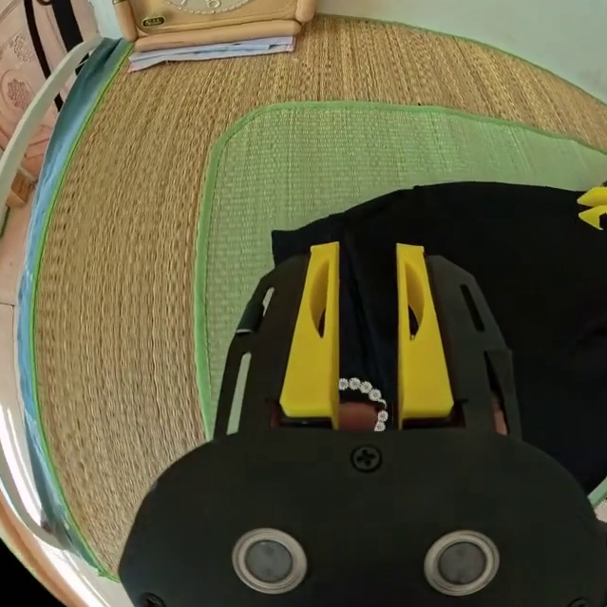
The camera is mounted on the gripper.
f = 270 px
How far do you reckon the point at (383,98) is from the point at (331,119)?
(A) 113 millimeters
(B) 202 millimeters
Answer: (A) 113 millimeters
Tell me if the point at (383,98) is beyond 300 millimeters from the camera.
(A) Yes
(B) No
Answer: (A) Yes
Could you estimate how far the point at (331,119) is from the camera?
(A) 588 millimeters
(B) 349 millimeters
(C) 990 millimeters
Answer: (B) 349 millimeters
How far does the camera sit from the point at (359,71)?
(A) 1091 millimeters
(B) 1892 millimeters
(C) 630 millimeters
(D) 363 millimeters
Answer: (D) 363 millimeters
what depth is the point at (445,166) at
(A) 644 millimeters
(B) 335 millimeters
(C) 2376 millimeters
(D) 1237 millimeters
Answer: (B) 335 millimeters
